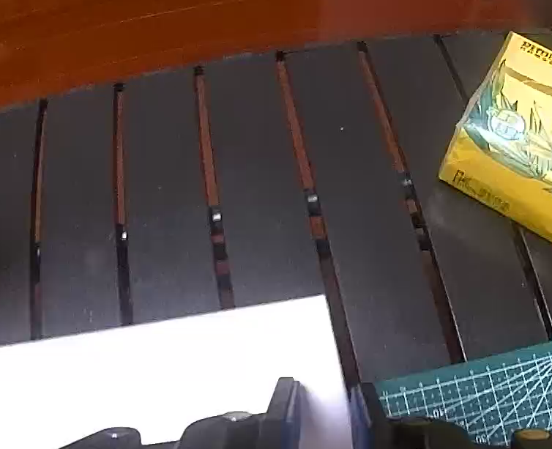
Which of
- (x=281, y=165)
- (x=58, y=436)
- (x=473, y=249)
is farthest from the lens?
(x=281, y=165)

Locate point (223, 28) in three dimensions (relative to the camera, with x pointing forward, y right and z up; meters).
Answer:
(1.096, -0.115, 0.414)

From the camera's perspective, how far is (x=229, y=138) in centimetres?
35.5

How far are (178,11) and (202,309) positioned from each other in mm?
984

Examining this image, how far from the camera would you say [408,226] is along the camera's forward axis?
321mm

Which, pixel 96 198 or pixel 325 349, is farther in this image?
pixel 96 198

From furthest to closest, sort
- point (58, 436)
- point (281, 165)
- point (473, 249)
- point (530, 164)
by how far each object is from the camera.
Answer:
point (281, 165)
point (473, 249)
point (530, 164)
point (58, 436)

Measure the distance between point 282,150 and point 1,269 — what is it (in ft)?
0.655

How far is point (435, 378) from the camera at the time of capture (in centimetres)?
27.8

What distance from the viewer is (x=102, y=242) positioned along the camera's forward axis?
32.7cm

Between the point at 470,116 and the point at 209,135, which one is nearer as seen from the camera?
the point at 470,116

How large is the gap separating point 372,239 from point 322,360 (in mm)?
156

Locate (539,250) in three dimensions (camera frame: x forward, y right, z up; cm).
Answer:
(30.8, 16.2, -1.4)

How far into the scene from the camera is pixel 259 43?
1.075 meters

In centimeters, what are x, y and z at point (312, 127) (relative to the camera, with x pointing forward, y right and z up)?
(35.5, 2.3, 6.4)

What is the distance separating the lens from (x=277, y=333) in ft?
0.581

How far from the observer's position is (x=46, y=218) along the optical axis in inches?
13.22

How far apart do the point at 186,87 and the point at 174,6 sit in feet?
2.842

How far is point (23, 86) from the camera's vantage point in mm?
1064

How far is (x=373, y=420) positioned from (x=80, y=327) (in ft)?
0.804

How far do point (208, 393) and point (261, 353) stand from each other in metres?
0.022

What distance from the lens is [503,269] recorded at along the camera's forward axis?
30.5 cm
